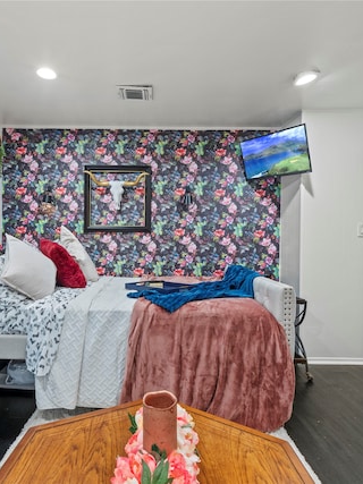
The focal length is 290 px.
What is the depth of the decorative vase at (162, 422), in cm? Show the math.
Edge pixels: (167, 391), (166, 454)
Physical size ≈ 16.5 cm
Size in the image = √((167 − 166)² + (454 − 391)²) = 63 px
Distance from the camera = focal length × physical size ÷ size in the image = 290 × 16.5 ÷ 63 = 76.0 cm
